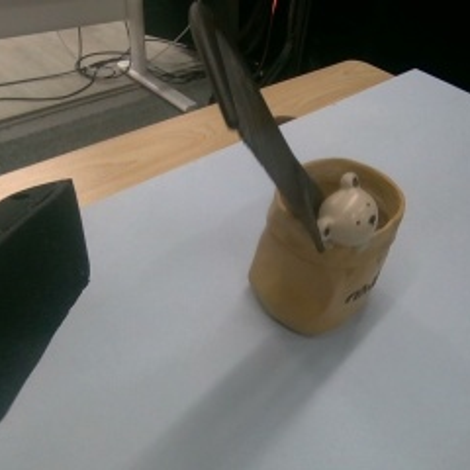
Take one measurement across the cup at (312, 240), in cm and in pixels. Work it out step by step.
Actual size: about 7.0 cm
Opposite edges: (267, 222), (381, 269)
Size in pixels = sqrt((381 - 267)^2 + (269 - 222)^2) = 123 px
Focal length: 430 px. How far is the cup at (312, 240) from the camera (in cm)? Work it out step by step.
Depth = focal length * actual size / size in pixels = 430 * 7.0 / 123 = 24.5 cm
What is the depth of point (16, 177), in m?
0.360
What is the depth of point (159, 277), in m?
0.276
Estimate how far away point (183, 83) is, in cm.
185.0
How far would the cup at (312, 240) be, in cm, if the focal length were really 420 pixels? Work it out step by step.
Depth = focal length * actual size / size in pixels = 420 * 7.0 / 123 = 23.9 cm
